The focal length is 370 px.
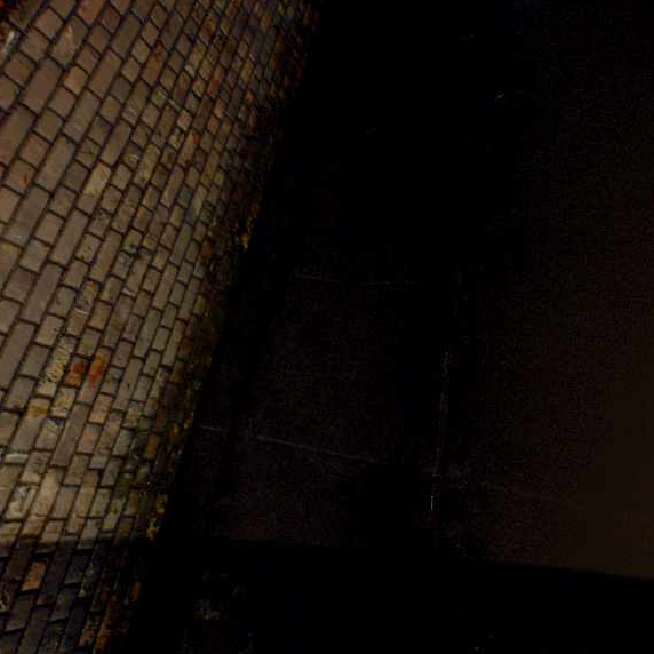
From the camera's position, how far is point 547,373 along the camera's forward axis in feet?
6.75

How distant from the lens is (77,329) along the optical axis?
1.95 metres

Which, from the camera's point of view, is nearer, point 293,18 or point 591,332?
point 591,332

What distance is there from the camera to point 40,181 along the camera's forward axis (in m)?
1.82

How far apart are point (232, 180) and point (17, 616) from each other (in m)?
2.76

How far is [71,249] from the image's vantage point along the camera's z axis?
1928 millimetres

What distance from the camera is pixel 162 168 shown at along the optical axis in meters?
2.34

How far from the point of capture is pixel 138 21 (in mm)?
2224

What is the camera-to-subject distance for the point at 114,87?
2108 mm

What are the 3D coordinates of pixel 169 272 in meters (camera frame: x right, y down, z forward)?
(-1.00, -0.35, 2.37)

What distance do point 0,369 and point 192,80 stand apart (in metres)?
2.12

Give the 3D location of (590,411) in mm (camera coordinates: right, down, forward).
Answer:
(1389, 442, 1879)

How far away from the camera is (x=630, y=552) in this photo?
161 cm

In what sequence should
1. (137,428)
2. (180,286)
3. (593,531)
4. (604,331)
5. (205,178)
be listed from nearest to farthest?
(593,531)
(604,331)
(137,428)
(180,286)
(205,178)

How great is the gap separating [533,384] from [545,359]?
0.17 metres

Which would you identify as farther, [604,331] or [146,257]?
[146,257]

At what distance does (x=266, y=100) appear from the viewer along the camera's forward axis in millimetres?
3107

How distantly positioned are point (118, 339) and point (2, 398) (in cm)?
56

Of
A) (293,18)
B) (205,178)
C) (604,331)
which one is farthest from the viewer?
(293,18)

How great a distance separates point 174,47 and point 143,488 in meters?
2.79

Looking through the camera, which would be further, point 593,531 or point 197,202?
point 197,202

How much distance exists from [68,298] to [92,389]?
49 centimetres

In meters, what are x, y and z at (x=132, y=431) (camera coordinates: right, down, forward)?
(-1.13, 0.61, 2.17)
